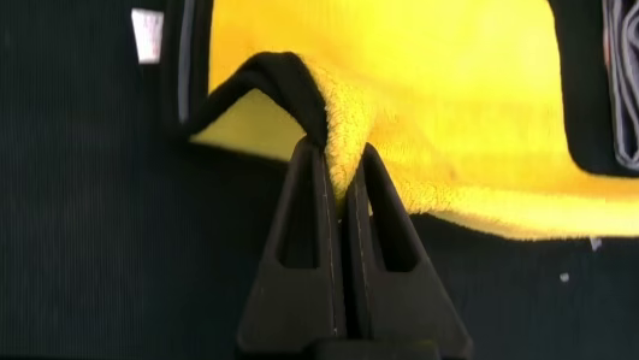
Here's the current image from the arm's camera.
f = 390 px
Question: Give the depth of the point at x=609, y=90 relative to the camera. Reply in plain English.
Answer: The point at x=609, y=90 has a depth from the camera of 35.1 centimetres.

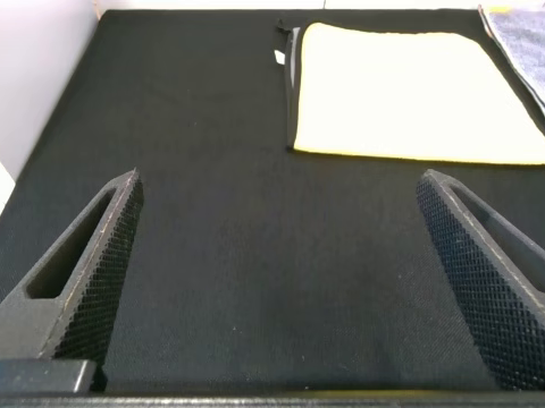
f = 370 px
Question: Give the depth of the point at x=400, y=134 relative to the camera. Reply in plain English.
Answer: The point at x=400, y=134 has a depth from the camera of 45.0 centimetres.

